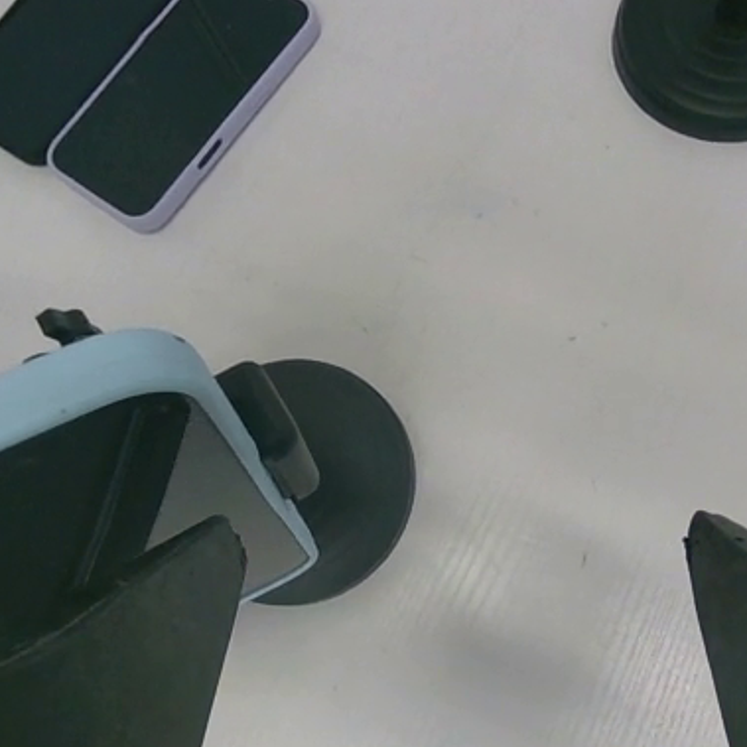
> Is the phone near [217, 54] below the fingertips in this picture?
no
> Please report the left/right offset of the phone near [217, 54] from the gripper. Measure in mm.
left by 130 mm
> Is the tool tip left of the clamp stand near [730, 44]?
yes
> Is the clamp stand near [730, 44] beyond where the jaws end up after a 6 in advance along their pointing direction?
yes
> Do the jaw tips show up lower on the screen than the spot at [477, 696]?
no
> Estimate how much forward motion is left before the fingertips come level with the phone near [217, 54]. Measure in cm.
approximately 32.3 cm
